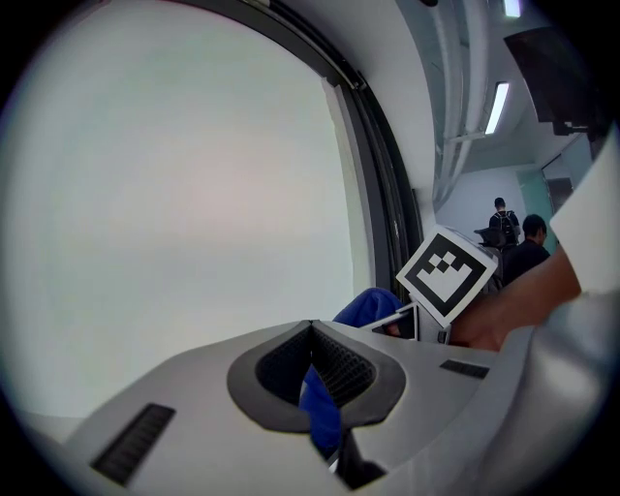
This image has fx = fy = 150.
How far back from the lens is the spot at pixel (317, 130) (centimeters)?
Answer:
27.7 centimeters
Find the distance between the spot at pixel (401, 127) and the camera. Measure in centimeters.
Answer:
63.9 centimeters
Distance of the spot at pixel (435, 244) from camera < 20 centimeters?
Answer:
yes
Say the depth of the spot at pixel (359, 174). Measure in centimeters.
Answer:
36.0 centimeters
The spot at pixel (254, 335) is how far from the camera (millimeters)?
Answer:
79 millimeters
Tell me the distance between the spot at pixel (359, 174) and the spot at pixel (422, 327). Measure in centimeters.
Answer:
37.6 centimeters
